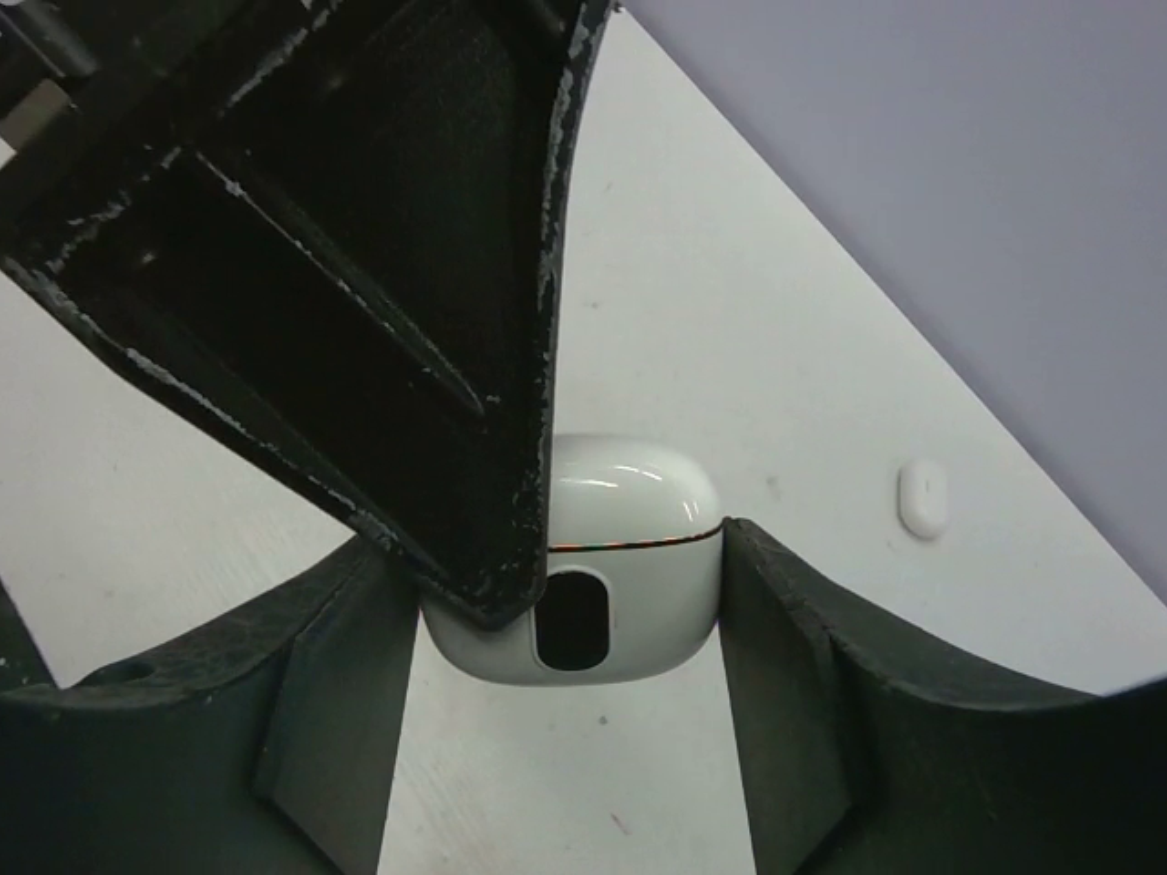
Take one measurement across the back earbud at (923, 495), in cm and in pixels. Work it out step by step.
Real span ~ 6.6 cm
Edge pixels: (923, 460), (923, 540)
Apparent span = 540 - 460 = 80 px
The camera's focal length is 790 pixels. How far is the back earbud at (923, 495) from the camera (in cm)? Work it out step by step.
Depth = focal length * real span / apparent span = 790 * 6.6 / 80 = 65.2 cm
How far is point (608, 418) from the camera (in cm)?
57.2
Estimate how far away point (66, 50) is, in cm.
8.8
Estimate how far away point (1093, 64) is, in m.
0.56
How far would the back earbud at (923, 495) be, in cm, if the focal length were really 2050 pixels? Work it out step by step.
Depth = focal length * real span / apparent span = 2050 * 6.6 / 80 = 169.1 cm
